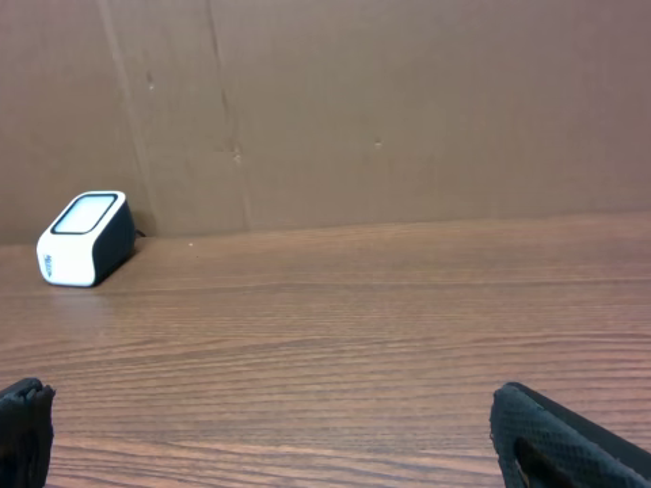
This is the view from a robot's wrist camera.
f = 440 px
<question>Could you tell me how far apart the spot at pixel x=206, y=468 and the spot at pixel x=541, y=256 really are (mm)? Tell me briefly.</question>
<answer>About 411 millimeters.</answer>
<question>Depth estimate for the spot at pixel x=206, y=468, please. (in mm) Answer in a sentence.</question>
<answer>The depth is 291 millimeters.</answer>
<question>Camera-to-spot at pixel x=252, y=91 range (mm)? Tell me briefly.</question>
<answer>About 567 millimeters.</answer>
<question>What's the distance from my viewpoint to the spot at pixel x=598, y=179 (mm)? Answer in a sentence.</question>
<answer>I'd estimate 586 millimeters.</answer>
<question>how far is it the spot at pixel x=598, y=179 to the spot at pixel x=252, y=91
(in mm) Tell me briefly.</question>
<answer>About 453 millimeters, straight-line.</answer>
